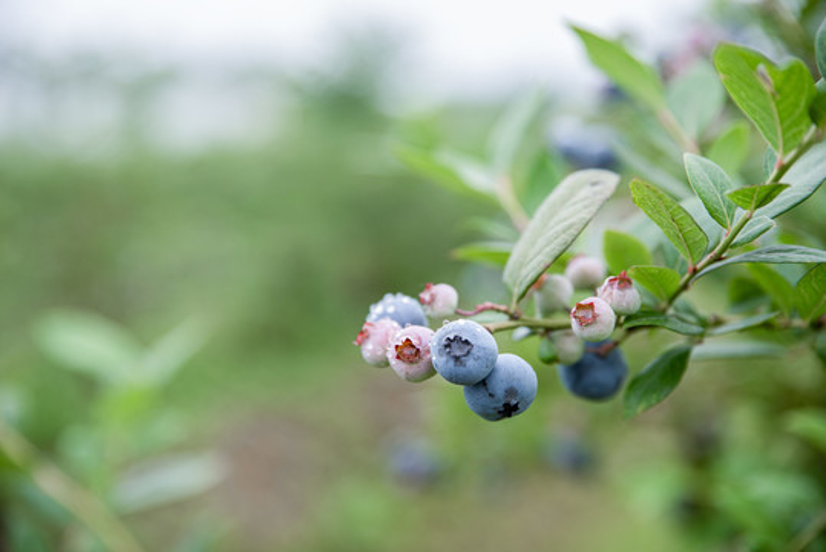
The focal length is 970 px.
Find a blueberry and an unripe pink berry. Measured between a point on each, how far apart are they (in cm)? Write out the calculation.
Blueberry: pixel (503, 390), depth: about 19.0 cm
Unripe pink berry: pixel (411, 353), depth: about 19.0 cm
Offset across the image: about 2.0 cm
Depth offset = 19.0 - 19.0 = 0.0 cm
Distance = sqrt(offset across the image^2 + depth offset^2) = sqrt(2.0^2 + 0.0^2) = 2.0 cm
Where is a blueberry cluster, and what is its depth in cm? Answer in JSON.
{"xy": [481, 351], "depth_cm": 18.5}
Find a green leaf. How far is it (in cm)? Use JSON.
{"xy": [557, 226], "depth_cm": 20.3}
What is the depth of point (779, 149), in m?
0.193
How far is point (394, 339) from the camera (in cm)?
19.1
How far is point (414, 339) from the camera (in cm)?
18.9
